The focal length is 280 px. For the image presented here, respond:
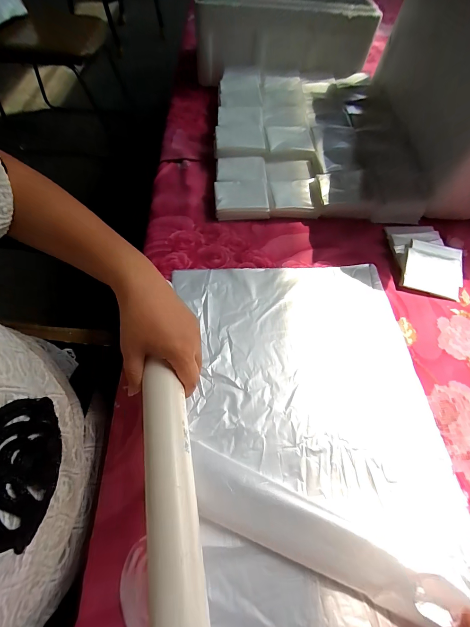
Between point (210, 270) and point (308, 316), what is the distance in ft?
0.502

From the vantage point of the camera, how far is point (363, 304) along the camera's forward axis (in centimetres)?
39.9

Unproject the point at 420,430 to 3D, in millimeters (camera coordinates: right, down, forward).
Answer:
(214, 135, 320)

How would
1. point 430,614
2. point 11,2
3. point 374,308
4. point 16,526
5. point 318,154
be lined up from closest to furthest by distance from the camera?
1. point 16,526
2. point 430,614
3. point 374,308
4. point 318,154
5. point 11,2

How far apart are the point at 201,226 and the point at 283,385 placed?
0.276m

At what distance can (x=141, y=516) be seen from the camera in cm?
26.6

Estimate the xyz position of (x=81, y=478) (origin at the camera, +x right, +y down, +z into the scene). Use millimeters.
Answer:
(-155, 166, 280)

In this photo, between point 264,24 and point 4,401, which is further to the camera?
point 264,24

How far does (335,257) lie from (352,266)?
0.029m

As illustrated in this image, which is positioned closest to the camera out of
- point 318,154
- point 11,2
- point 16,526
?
point 16,526

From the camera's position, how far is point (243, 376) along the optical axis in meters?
0.336

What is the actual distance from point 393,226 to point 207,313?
0.342 meters

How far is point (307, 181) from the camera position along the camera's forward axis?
46.0 cm

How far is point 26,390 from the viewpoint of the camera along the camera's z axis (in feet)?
0.726

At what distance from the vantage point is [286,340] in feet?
1.183

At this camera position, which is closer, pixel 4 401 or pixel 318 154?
pixel 4 401

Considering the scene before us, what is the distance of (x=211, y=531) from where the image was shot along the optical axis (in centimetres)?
25.9

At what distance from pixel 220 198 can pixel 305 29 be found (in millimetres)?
346

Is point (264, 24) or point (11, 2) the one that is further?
point (11, 2)

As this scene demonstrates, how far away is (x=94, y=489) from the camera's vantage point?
306 mm

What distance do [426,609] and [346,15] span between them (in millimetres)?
781

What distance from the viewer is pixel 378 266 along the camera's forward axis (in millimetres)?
425

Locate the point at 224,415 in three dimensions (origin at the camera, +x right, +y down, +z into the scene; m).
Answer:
(-0.012, 0.115, 0.313)
